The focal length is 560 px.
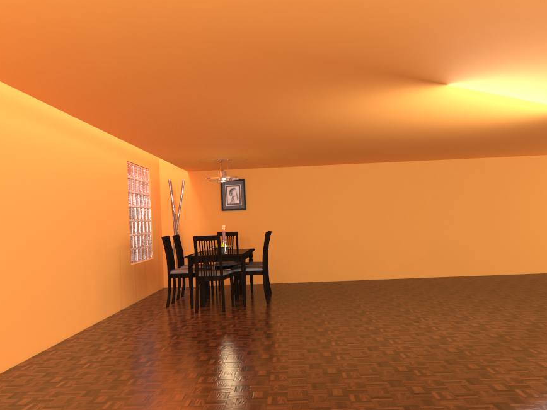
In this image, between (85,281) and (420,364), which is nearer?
(420,364)

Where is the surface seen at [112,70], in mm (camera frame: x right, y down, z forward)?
(-821, -684, 2860)

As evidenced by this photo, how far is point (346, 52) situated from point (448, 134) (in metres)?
3.24

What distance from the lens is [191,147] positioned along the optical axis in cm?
579

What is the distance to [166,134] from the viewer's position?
4893 mm

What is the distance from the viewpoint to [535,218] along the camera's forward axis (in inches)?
321

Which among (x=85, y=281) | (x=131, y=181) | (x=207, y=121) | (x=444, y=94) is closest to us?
(x=444, y=94)

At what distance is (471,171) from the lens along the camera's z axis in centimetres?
820

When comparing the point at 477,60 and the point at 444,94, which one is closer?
the point at 477,60

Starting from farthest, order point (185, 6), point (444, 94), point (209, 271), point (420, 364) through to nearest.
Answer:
point (209, 271)
point (444, 94)
point (420, 364)
point (185, 6)

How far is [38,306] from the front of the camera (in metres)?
4.17

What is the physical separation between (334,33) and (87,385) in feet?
7.83

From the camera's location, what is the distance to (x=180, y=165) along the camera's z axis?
7.50 m

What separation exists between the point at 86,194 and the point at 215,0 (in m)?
3.68

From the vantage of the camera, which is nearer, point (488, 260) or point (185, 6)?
point (185, 6)

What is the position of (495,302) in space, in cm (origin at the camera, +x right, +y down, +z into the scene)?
(225, 99, 565)

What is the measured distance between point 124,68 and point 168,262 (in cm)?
371

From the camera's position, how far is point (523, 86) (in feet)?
11.9

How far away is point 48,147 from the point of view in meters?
4.50

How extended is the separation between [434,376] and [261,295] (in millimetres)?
3988

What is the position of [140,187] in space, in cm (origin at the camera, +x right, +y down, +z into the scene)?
(-174, -22, 727)

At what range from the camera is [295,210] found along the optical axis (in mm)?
8259

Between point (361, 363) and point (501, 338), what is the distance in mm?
1212
